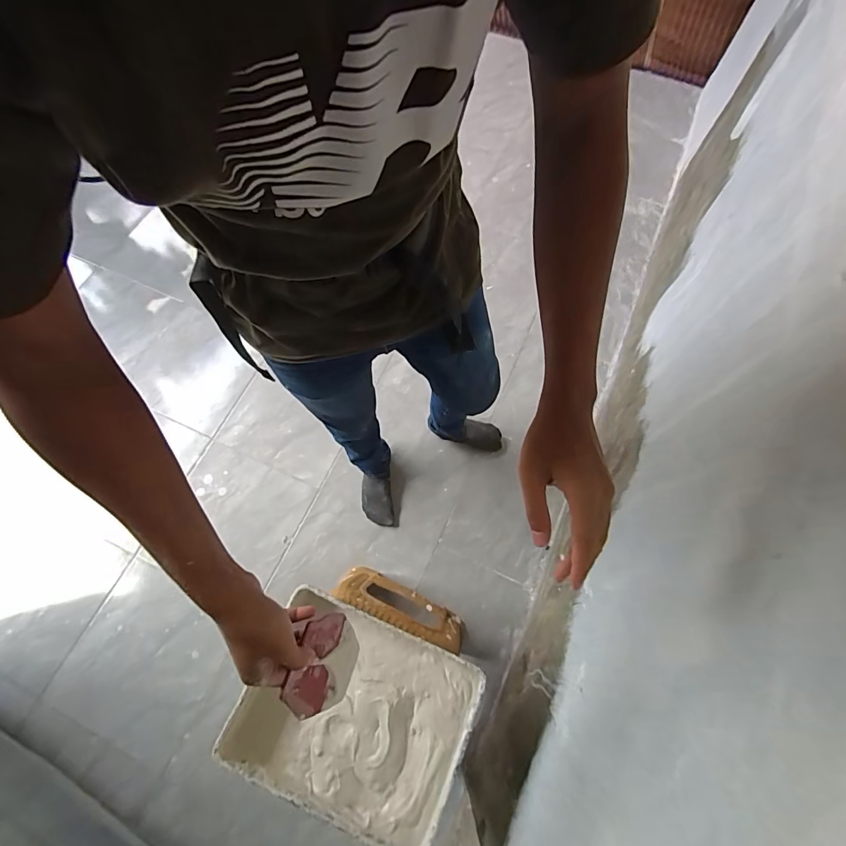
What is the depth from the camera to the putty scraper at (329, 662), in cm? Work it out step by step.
Edge pixels: (335, 611), (305, 719)
Actual size across the line of sight: about 12.0 cm
Size in pixels = sqrt((335 - 305)^2 + (719 - 611)^2) = 112 px
Focal length: about 420 px
Distance = focal length * actual size / size in pixels = 420 * 12.0 / 112 = 45.0 cm
